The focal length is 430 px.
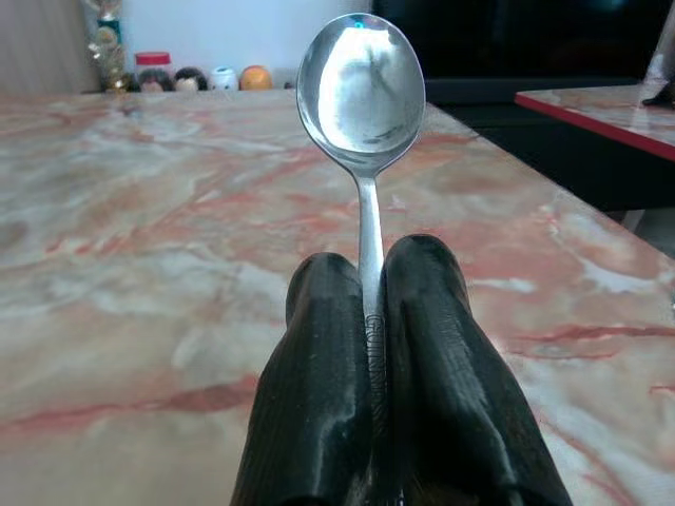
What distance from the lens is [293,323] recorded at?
75 millimetres

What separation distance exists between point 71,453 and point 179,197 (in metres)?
0.251

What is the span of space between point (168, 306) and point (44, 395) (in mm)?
75

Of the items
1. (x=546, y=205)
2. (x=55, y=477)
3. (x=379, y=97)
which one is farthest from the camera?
(x=546, y=205)

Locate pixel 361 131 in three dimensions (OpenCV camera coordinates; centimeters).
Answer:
(0.6, -3.8, 13.4)

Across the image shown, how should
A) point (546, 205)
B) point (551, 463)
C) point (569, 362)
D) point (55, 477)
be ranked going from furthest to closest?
point (546, 205), point (569, 362), point (55, 477), point (551, 463)

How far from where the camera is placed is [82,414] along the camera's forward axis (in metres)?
0.191

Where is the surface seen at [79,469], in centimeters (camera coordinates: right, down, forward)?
(-10.5, 8.8, 16.9)

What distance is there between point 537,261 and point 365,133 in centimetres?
21.9

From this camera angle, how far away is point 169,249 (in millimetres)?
309

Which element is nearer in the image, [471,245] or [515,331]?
[515,331]

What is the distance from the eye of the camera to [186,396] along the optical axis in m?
0.200

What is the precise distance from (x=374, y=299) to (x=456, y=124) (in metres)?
0.577

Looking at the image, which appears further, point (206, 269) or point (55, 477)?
point (206, 269)

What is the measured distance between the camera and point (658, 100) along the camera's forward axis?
0.729 m

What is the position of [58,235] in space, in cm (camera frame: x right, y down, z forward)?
(-21.9, -1.2, 32.5)

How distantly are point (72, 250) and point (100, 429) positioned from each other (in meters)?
0.172

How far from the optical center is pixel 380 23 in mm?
134

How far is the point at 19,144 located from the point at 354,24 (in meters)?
0.550

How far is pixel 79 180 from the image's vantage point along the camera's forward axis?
1.372 ft

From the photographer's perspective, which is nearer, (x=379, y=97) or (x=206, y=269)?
(x=379, y=97)

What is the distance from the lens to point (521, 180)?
437 millimetres

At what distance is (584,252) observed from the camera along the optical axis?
1.034ft
